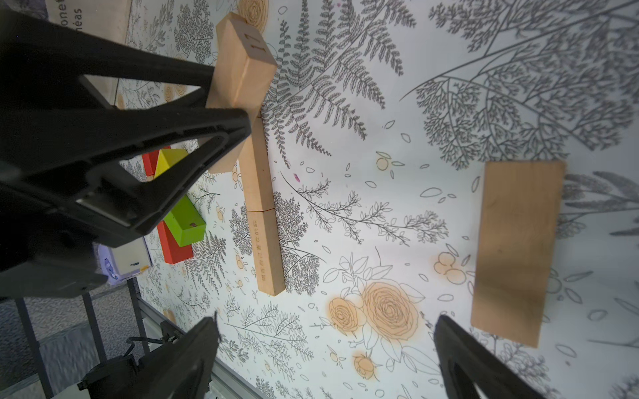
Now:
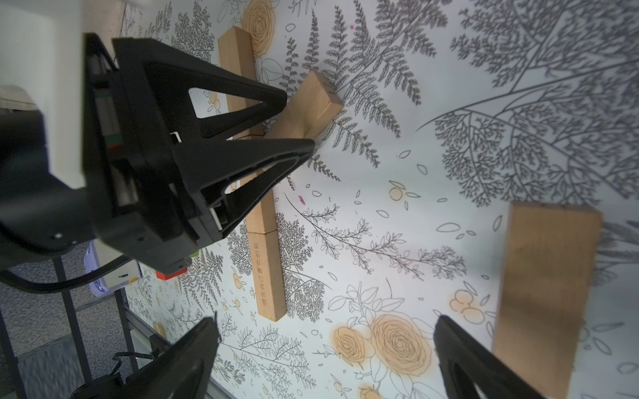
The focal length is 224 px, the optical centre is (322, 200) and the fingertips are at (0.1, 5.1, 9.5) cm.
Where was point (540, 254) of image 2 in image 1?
[512, 212]
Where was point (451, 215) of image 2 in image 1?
[433, 180]
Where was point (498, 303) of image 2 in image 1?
[476, 262]
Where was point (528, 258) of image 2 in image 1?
[502, 217]
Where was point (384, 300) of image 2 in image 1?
[374, 268]
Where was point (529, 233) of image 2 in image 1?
[501, 191]
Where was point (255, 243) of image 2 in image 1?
[254, 221]
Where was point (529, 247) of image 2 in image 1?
[500, 202]
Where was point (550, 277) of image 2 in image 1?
[522, 234]
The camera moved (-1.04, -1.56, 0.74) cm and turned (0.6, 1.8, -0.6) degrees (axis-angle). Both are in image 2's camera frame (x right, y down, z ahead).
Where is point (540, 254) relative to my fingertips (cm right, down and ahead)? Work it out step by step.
In image 1: (512, 212)
Lens distortion: small
Without the rotation = (512, 212) rotated by (-0.6, -1.8, 0.6) degrees = (500, 216)
Disparity in x = 500 - 540 = -40 px
Pixels from centre = 500 - 322 = 178 px
Depth = (focal length × move right - pixels from centre × move ahead) / disparity = (224 × (-1.04) - 178 × 0.74) / (-40) = (-232.96 - 131.72) / (-40) = -364.68 / (-40) = 9.1 cm
Right of the camera ≈ 8.9 cm
Down from the camera ≈ 2.0 cm
From the fingertips = (right, down, depth) - fingertips = (8.9, 2.0, 9.1) - (0.1, 5.1, 9.5) = (8.8, -3.1, -0.4) cm
Between the fingers? no
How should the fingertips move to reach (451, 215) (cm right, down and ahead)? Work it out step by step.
In image 1: (433, 180)
Lens distortion: small
Without the rotation = (433, 180) rotated by (-0.6, -1.8, 0.6) degrees = (424, 184)
Disparity in y = 184 - 215 = -31 px
Pixels from centre = 184 - 200 = -16 px
Depth = (focal length × move down - pixels from centre × move ahead) / disparity = (224 × (-1.56) - (-16) × 0.74) / (-31) = (-349.44 - (-11.84)) / (-31) = -337.6 / (-31) = 10.9 cm
Right of the camera = (x - centre x) × depth / focal length = (451 - 322) × 10.9 / 224 = 6.3 cm
Down from the camera = (y - centre y) × depth / focal length = (215 - 200) × 10.9 / 224 = 0.7 cm
From the fingertips = (right, down, depth) - fingertips = (6.3, 0.7, 10.9) - (0.1, 5.1, 9.5) = (6.2, -4.4, 1.4) cm
Between the fingers? no
